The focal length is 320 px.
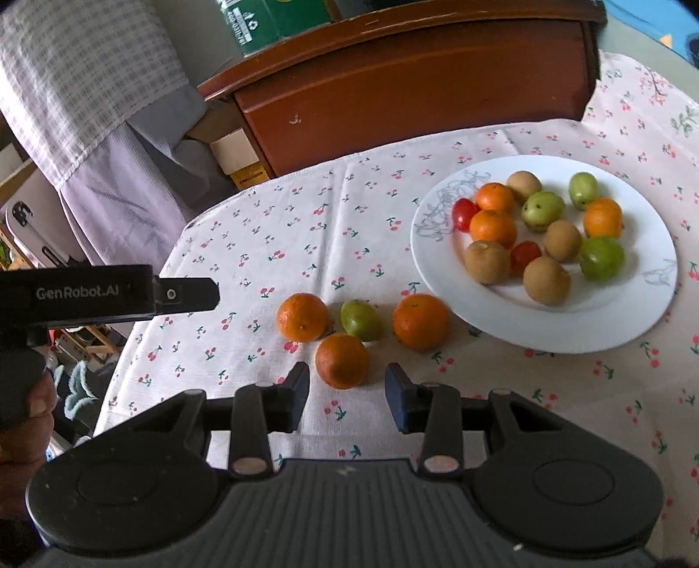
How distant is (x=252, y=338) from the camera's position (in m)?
0.240

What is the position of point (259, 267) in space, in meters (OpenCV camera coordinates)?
(-0.080, -0.025, 0.300)

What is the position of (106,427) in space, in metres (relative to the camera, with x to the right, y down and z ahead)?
(-0.222, 0.125, 0.224)

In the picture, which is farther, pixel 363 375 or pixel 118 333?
pixel 118 333

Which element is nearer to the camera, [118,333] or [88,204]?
[88,204]

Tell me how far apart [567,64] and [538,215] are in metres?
0.248

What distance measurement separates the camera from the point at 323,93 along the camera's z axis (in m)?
0.323

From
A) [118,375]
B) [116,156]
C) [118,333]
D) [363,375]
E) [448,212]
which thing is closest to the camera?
[363,375]

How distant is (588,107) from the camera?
0.826 feet

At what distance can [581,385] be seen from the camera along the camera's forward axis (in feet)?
0.434

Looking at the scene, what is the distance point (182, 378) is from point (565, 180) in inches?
14.44

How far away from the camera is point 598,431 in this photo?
11.3 centimetres

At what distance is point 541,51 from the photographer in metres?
0.236

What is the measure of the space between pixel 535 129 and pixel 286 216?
0.306 metres

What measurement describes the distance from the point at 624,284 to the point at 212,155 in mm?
628

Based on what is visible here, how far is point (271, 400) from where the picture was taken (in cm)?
9.5

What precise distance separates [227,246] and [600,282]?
353 mm

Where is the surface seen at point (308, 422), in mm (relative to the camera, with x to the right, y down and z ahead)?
(-21, 75, 179)

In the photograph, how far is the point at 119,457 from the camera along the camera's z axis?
0.049 m

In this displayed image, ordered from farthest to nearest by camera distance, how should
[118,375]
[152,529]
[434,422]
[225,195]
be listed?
[225,195], [118,375], [434,422], [152,529]

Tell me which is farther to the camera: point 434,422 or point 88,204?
point 88,204

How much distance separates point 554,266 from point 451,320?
0.071 meters

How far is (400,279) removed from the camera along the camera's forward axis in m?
0.229
